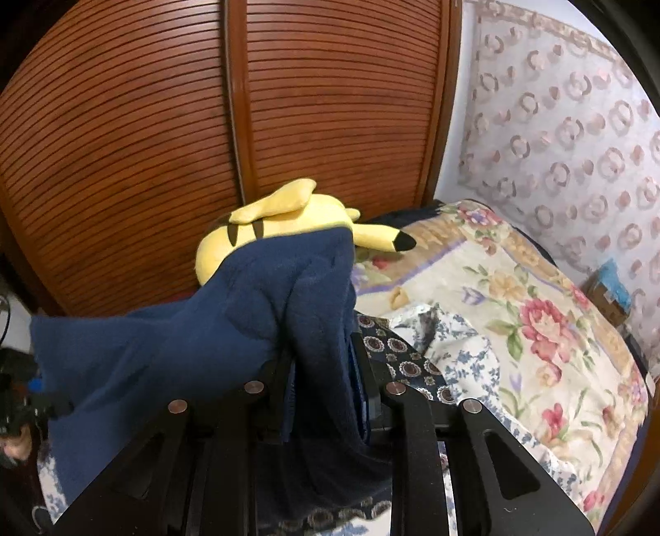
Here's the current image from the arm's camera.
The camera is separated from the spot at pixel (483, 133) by 128.4 cm.
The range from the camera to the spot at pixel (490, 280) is 67.2 cm.
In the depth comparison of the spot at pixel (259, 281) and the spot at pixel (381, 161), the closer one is the spot at pixel (259, 281).
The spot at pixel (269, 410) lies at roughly 6.4 cm from the camera.
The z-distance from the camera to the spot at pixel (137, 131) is 38.1 cm.
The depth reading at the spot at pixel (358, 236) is 55.5 cm.
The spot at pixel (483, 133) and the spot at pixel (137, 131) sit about 186.7 cm from each other.
